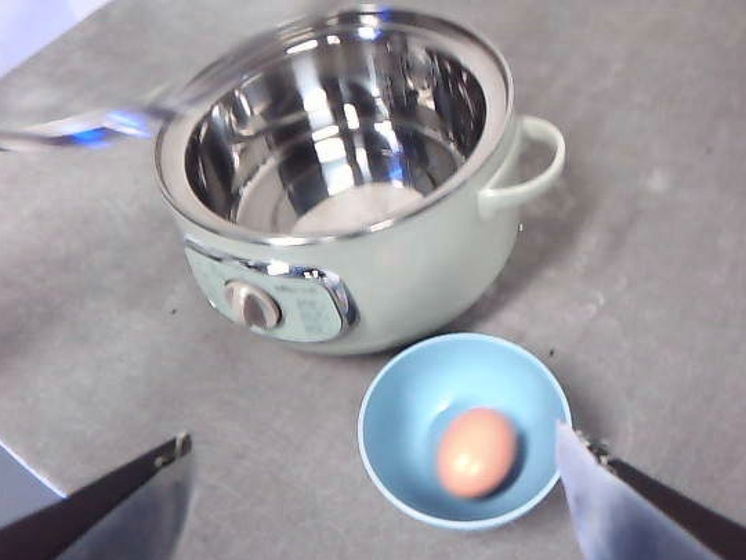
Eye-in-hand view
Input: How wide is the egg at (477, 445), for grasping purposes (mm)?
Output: Around 47 mm across.
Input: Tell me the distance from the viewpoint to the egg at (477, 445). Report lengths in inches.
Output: Around 14.3 in.
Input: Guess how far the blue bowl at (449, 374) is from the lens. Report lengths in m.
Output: The camera is 0.399 m from the blue bowl at (449, 374).
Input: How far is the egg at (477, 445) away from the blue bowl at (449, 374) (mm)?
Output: My estimate is 54 mm.
